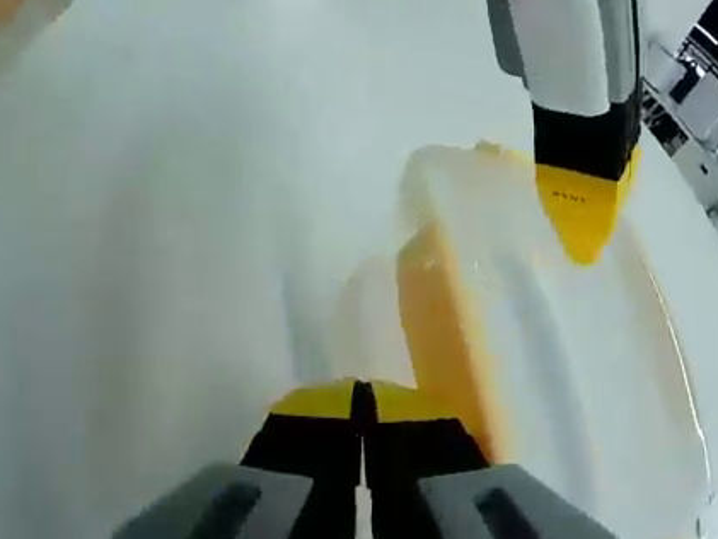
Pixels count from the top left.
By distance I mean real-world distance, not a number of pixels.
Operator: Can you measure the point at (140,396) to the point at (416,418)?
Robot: 0.109 m
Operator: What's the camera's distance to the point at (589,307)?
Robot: 0.228 m
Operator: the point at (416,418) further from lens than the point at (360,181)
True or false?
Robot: False
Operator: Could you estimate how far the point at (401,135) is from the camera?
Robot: 0.253 m
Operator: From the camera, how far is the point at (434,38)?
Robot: 0.397 m
